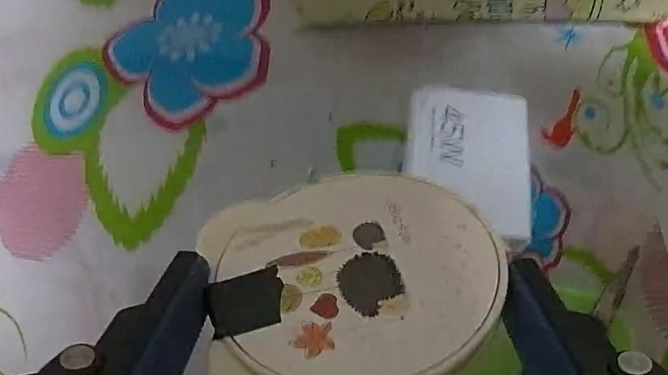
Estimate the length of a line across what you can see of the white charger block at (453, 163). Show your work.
Actual size ≈ 4.6 cm
Opposite edges: (404, 158), (531, 172)
Size in pixels = √((531 - 404)² + (172 - 158)²) = 128 px
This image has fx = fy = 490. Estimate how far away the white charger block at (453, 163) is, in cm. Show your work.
Depth = focal length × actual size / size in pixels = 490 × 4.6 / 128 = 17.6 cm
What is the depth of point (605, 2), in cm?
20.7
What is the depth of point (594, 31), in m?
0.23
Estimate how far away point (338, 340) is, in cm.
9.7
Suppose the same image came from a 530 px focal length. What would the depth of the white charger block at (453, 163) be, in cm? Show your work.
Depth = focal length × actual size / size in pixels = 530 × 4.6 / 128 = 19.0 cm
